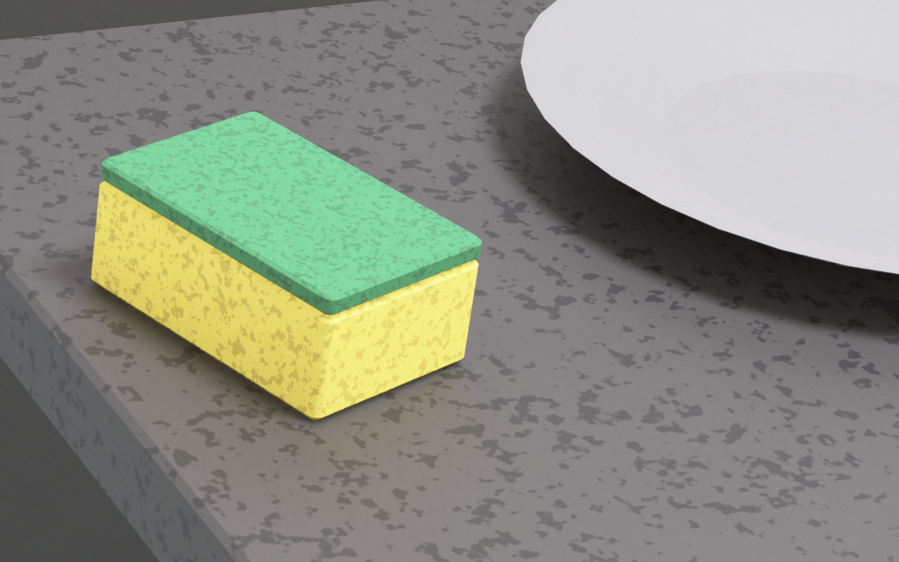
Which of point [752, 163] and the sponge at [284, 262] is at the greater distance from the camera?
point [752, 163]
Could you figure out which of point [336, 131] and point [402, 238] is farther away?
point [336, 131]
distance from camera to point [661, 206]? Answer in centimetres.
104
